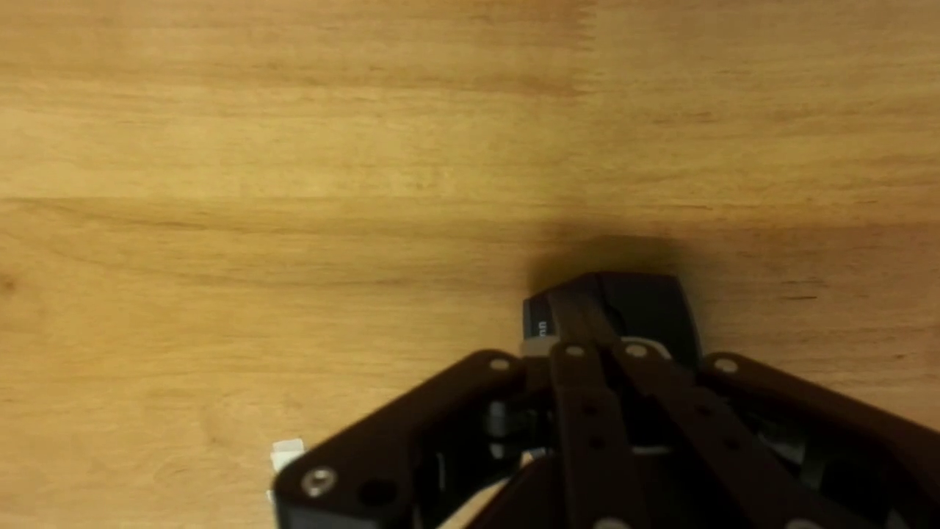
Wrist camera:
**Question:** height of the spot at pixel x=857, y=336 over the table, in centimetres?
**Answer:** 0.0 cm

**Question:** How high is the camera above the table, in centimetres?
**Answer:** 18.4 cm

